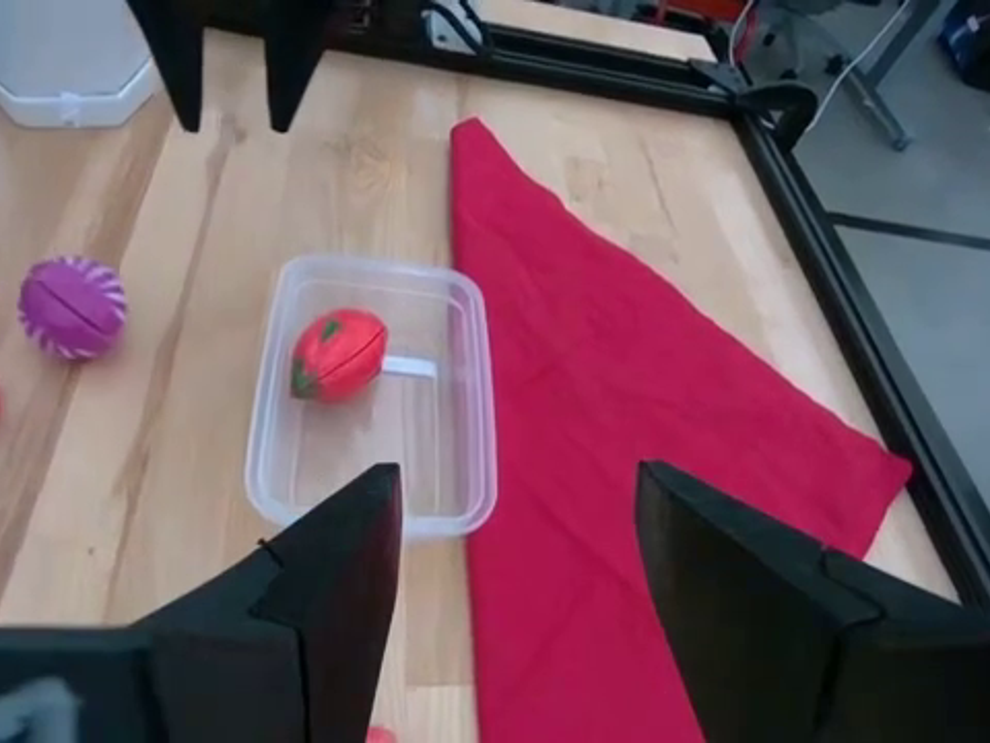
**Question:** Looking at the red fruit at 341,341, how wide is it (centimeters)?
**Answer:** To grasp the red fruit at 341,341, the gripper must open about 4.8 centimeters.

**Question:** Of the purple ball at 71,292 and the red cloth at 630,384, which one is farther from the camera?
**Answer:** Out of the red cloth at 630,384 and the purple ball at 71,292, the one further from the camera is the red cloth.

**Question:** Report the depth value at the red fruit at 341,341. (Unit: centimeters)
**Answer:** The depth of the red fruit at 341,341 is 36.9 centimeters.

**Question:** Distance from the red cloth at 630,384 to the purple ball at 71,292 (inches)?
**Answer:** As the crow flies, the purple ball at 71,292 to the red cloth at 630,384 is 13.6 inches.

